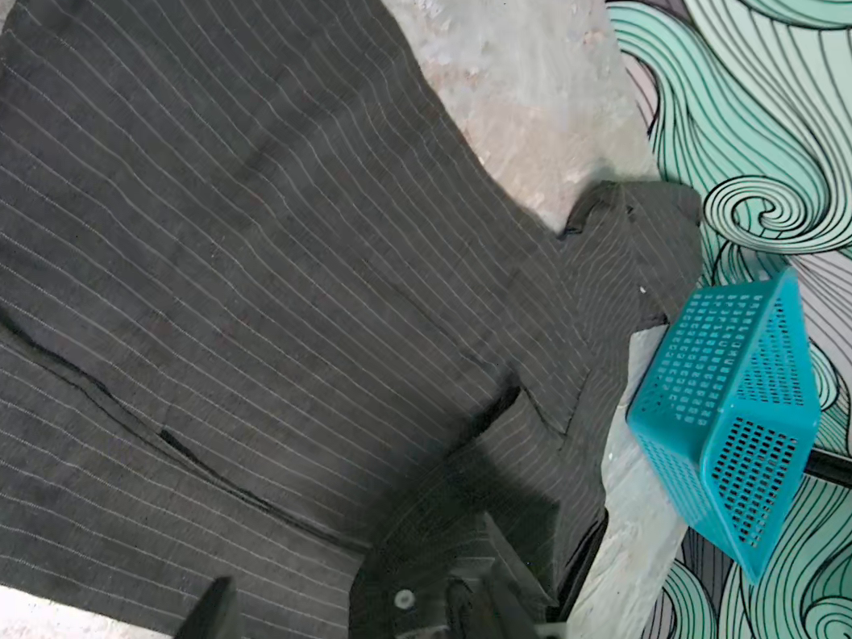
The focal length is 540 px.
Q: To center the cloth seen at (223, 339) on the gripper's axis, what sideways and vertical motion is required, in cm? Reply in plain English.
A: In the gripper frame, pointing the fingers straight at the cloth seen at (223, 339) calls for a shift of 8 cm to the left and 8 cm down.
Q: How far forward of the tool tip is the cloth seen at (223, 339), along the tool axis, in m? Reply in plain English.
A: Along the tool axis, the cloth seen at (223, 339) sits beyond the tool tip by 0.22 m.
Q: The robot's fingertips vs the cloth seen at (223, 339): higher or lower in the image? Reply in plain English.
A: The robot's fingertips are lower in the image.
